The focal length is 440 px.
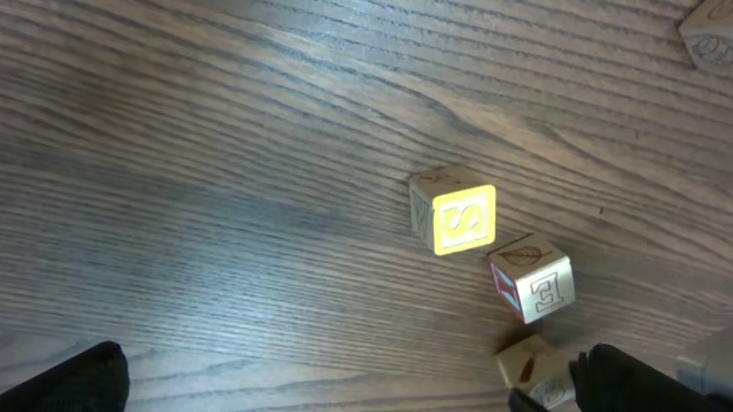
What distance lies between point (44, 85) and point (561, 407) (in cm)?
35.3

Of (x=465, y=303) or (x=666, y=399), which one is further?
(x=465, y=303)

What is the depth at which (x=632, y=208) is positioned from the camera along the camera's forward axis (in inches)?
10.23

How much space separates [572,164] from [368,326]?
141 millimetres

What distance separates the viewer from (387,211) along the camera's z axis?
0.219 metres

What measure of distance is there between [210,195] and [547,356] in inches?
8.35

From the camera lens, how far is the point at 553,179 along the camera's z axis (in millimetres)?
238

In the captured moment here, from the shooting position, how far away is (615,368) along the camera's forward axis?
0.083m

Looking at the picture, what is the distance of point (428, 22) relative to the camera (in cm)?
19.1

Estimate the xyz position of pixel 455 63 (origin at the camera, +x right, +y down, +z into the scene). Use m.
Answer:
(0.040, -0.065, 0.201)

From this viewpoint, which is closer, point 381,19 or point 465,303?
point 381,19

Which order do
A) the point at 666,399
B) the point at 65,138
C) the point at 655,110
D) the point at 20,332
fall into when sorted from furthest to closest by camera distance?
the point at 655,110, the point at 20,332, the point at 65,138, the point at 666,399

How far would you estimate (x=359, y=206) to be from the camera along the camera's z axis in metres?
0.215

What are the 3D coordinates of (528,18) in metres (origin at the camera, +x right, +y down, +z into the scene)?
(0.073, -0.085, 0.202)

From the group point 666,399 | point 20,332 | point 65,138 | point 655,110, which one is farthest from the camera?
point 655,110

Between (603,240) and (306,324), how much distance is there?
0.180 m

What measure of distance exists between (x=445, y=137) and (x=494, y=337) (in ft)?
0.441

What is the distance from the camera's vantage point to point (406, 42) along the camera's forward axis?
192mm

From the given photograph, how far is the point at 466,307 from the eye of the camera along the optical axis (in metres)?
0.256

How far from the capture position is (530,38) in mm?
206

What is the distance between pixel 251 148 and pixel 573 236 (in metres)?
0.188

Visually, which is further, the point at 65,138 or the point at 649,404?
the point at 65,138

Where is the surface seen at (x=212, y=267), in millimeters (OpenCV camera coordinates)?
(-74, 30, 207)
